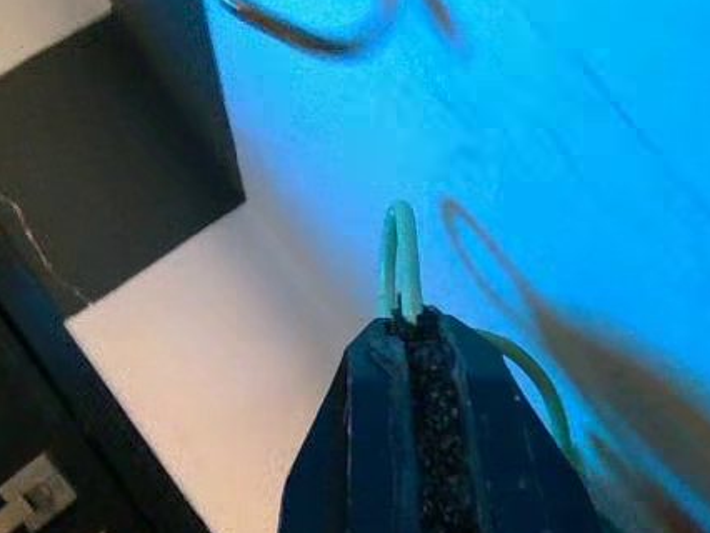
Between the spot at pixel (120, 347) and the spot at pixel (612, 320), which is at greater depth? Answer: Farther: the spot at pixel (120, 347)
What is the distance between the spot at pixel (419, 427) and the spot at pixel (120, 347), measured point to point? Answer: 63.5 cm or so.
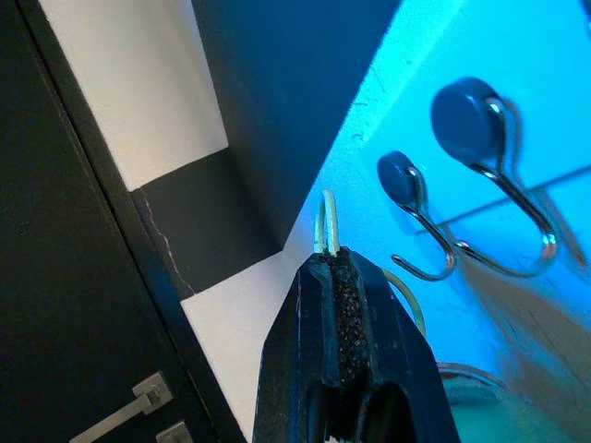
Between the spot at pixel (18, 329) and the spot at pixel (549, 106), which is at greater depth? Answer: Farther: the spot at pixel (18, 329)
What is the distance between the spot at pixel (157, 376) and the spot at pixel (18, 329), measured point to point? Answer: 25.0 cm or so.
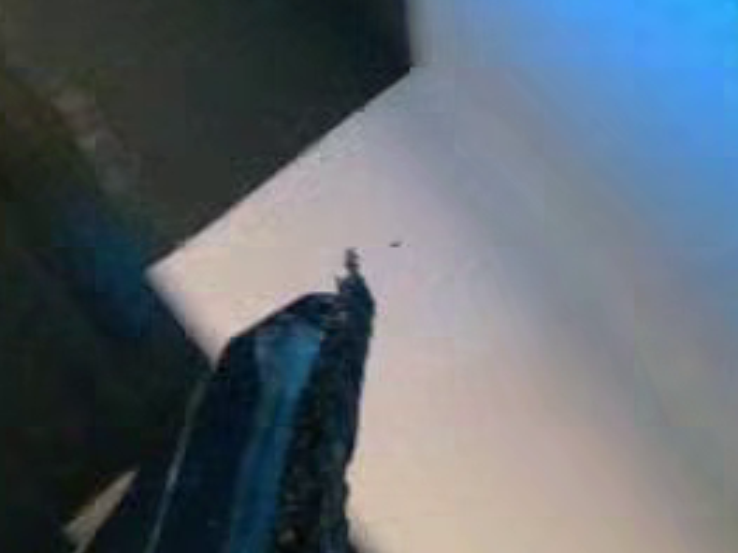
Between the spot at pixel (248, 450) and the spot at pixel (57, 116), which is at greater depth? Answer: Farther: the spot at pixel (57, 116)
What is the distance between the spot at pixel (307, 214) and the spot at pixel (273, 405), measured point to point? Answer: 63.4 cm or so.
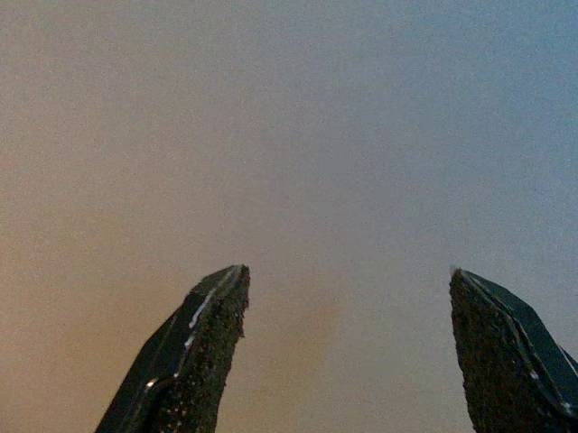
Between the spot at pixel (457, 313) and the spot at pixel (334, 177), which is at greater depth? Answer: Farther: the spot at pixel (334, 177)
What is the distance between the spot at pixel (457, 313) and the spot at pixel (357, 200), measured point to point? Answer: 6.6 cm or so.
